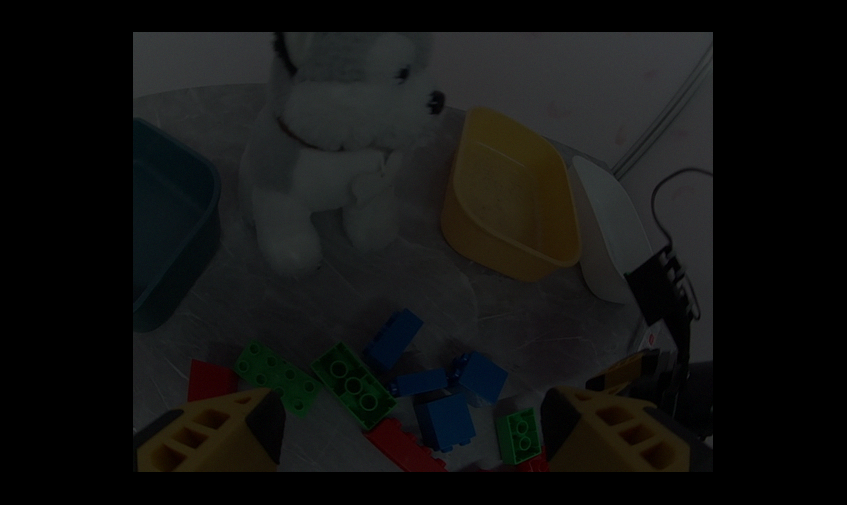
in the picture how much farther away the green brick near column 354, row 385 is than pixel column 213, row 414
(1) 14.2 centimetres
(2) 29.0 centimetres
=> 1
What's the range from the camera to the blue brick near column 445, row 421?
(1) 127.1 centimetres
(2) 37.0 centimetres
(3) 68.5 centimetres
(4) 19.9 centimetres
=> 4
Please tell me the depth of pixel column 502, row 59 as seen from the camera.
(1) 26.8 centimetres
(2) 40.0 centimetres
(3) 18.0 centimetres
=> 2
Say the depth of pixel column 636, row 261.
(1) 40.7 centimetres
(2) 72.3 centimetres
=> 1
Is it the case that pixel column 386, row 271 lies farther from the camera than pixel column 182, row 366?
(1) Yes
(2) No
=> 1
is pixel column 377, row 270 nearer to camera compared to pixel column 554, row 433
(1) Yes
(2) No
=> 2
